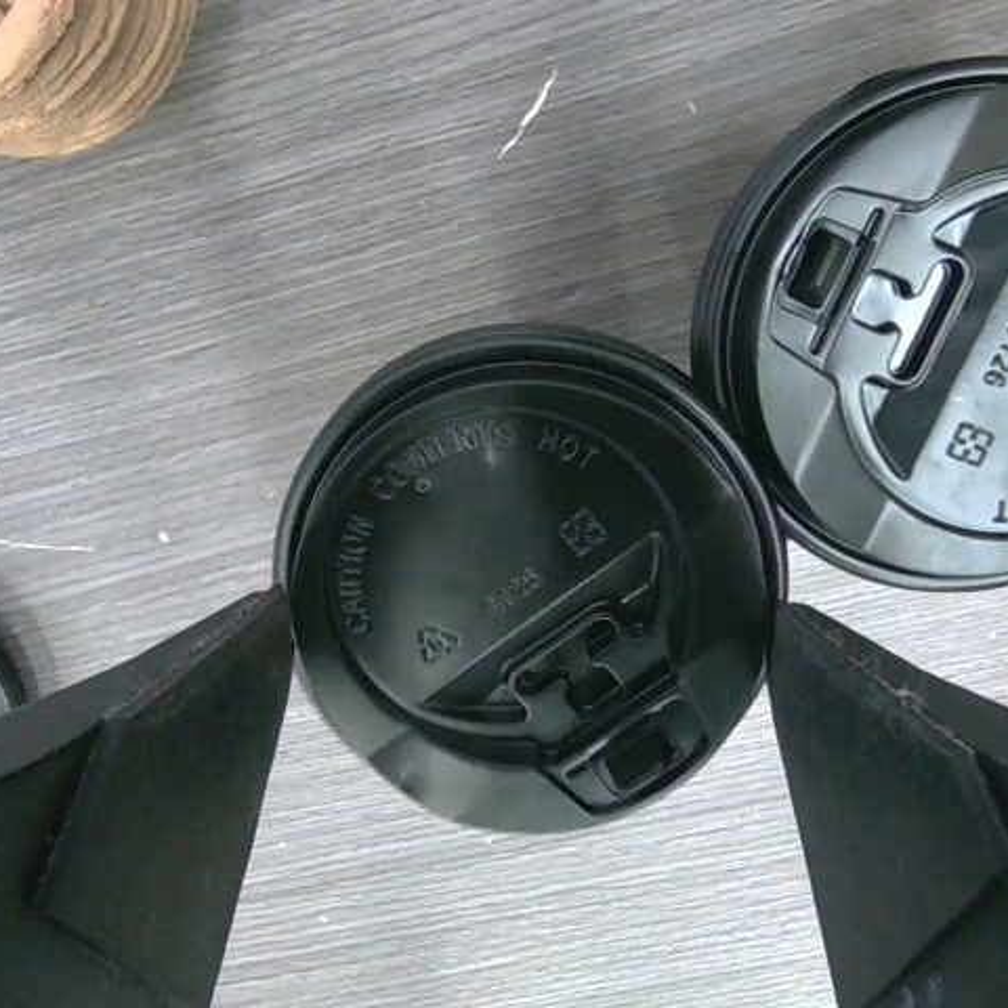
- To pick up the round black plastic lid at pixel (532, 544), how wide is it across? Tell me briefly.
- Probably around 8.0 cm.
